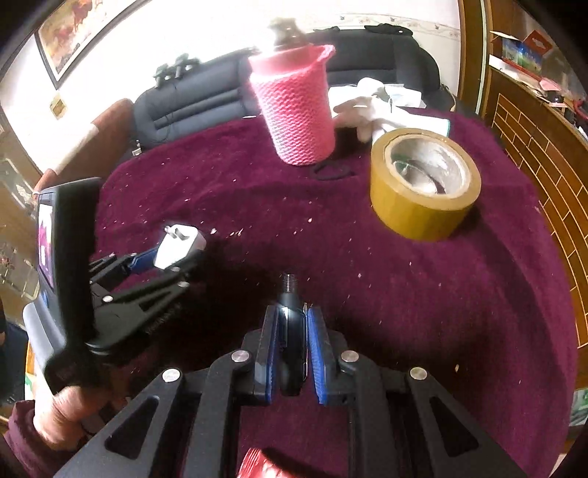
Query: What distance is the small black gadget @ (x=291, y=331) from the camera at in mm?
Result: 108
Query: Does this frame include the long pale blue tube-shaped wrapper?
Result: No
